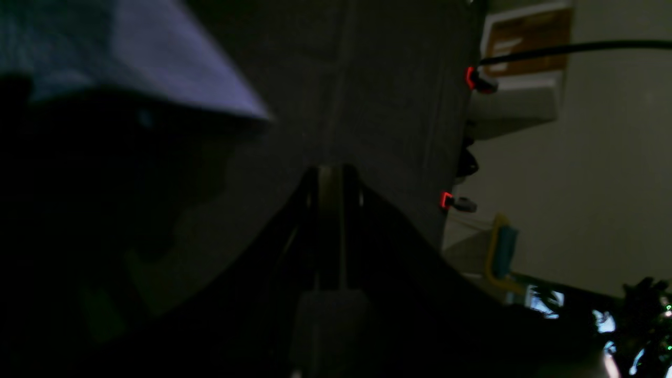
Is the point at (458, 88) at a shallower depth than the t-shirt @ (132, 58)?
no
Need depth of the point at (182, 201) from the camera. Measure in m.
Close to 0.167 meters.
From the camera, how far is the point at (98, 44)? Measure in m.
Around 0.124 meters.
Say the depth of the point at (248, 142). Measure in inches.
Its depth is about 7.7 inches.
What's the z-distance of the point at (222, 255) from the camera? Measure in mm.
Approximately 190 millimeters.
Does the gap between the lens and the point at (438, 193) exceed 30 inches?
no
